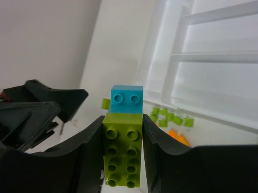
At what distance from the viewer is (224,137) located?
26.2cm

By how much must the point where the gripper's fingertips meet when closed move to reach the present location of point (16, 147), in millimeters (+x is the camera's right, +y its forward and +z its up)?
(-132, 41, -41)

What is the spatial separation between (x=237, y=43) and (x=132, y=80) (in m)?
0.261

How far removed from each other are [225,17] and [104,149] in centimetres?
31.0

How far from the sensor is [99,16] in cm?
67.2

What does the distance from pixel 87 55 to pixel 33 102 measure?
555mm

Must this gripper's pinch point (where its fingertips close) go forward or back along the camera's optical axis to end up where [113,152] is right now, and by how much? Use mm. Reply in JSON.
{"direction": "back", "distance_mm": 19}

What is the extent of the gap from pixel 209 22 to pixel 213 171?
34.7cm

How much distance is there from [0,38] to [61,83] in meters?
0.266

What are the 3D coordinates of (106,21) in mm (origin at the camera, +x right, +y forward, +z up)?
(-90, 619, 297)

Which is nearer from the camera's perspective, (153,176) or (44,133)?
(153,176)

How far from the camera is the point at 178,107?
0.323 m

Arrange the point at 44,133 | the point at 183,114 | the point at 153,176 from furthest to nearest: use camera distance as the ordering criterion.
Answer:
the point at 183,114, the point at 44,133, the point at 153,176

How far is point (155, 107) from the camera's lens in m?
0.367

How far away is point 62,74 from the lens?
2.374 ft

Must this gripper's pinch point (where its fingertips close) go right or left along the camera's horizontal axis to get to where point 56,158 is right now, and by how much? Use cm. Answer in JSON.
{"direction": "left", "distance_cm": 1.7}

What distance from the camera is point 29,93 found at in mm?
275

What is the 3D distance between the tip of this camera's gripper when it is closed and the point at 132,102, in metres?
0.016

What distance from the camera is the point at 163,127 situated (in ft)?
1.158

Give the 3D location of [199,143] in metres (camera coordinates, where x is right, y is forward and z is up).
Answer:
(0.128, 0.291, -0.084)

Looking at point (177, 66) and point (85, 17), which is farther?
point (85, 17)

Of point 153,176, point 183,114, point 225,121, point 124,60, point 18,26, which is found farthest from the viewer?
point 18,26

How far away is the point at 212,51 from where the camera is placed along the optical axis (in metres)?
0.295

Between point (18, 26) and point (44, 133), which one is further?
point (18, 26)

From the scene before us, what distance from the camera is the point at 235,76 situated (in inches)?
10.25

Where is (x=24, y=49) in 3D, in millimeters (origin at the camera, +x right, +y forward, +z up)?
(-409, 608, 186)

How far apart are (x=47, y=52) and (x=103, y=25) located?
259 millimetres
